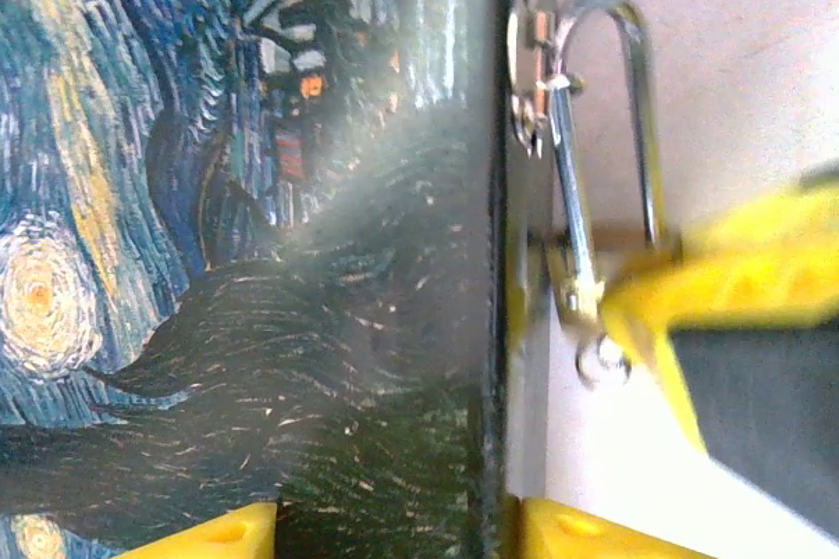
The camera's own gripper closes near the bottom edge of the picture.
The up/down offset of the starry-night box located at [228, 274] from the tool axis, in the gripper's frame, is 0.038 m up.
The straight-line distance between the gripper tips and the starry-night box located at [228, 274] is 0.055 m.
